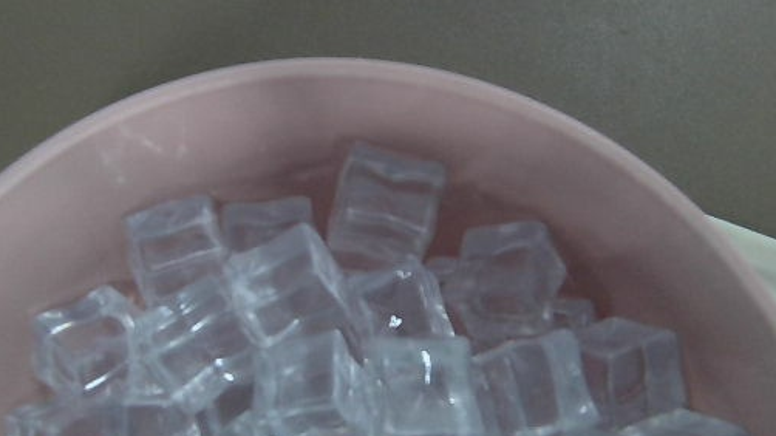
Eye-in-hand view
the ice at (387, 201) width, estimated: 26 mm
